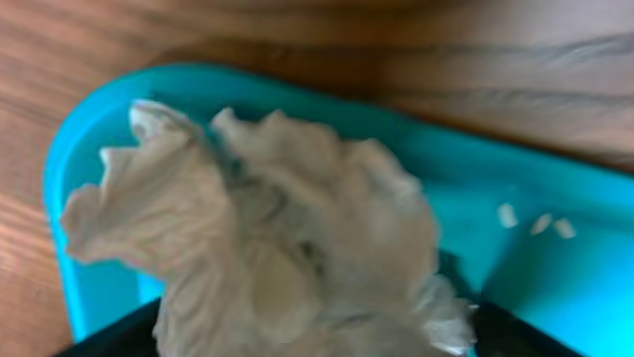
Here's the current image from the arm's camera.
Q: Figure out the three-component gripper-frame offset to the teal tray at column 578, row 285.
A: 0.06 meters to the right; 0.01 meters up; 0.00 meters back
